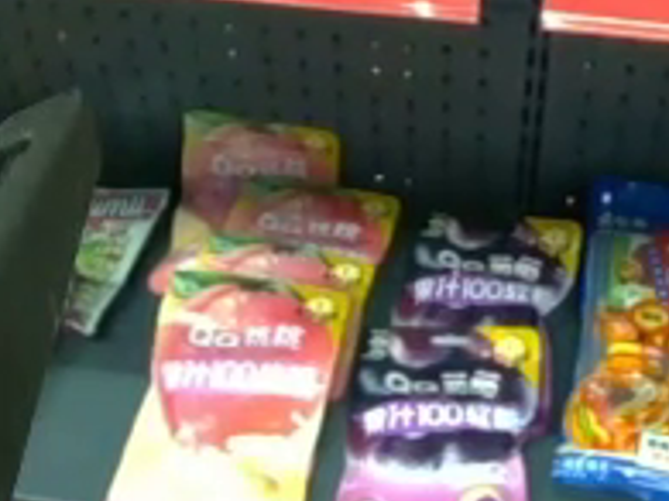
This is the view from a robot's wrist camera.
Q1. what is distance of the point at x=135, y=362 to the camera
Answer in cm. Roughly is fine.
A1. 71 cm or so.

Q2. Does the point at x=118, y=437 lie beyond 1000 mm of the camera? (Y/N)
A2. N

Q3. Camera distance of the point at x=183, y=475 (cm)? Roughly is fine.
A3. The camera is 64 cm from the point at x=183, y=475.

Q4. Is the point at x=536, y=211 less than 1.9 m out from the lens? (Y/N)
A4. Y

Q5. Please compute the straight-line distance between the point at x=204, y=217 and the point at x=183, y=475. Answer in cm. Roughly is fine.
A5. About 19 cm, straight-line.

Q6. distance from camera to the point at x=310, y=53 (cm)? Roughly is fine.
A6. I'd say 74 cm.

